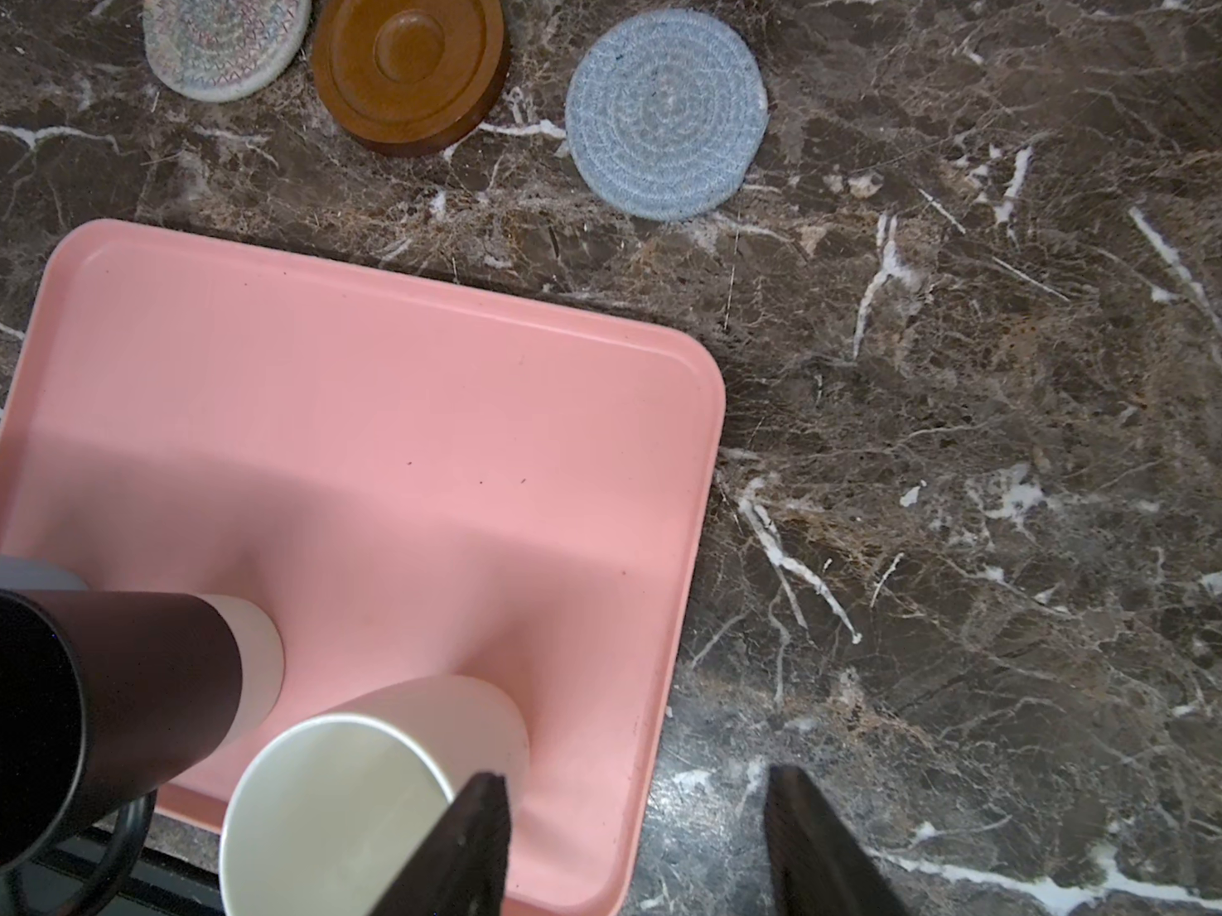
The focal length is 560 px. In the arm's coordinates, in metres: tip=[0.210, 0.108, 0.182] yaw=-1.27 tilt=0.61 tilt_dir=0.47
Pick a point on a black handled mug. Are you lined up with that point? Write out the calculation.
Black handled mug: at (45, 702)
Spot straight below the gripper: (675, 650)
Offset right in the picture ≈ -0.270 m
Offset up in the picture ≈ -0.017 m
Picture right, in the arm's axes = (cos(yaw), sin(yaw)) = (cos(-1.27), sin(-1.27)) = (0.296, -0.955)
Picture up, in the arm's axes = (-sin(yaw), cos(yaw)) = (0.955, 0.296)
Move = offset right × picture right + offset up × picture up = -0.270 × (0.296, -0.955) + (-0.017) × (0.955, 0.296) = (-0.096, 0.253) m
New position = tip + move = (0.210, 0.108) + (-0.096, 0.253) = (0.114, 0.361) m
Distance to move = √((-0.096)² + 0.253²) = 0.271 m
Lined up (within 0.02 m)? 0.271 ≥ 0.02, so no
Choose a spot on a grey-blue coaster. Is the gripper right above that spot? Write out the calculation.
Grey-blue coaster: at (668, 91)
Spot straight below the gripper: (675, 650)
Offset right in the picture ≈ 0.000 m
Offset up in the picture ≈ 0.264 m
Picture right, in the arm's axes = (cos(yaw), sin(yaw)) = (cos(-1.27), sin(-1.27)) = (0.296, -0.955)
Picture up, in the arm's axes = (-sin(yaw), cos(yaw)) = (0.955, 0.296)
Move = offset right × picture right + offset up × picture up = 0.000 × (0.296, -0.955) + 0.264 × (0.955, 0.296) = (0.252, 0.078) m
New position = tip + move = (0.210, 0.108) + (0.252, 0.078) = (0.462, 0.186) m
Distance to move = √(0.252² + 0.078²) = 0.264 m
Lined up (within 0.02 m)? 0.264 ≥ 0.02, so no
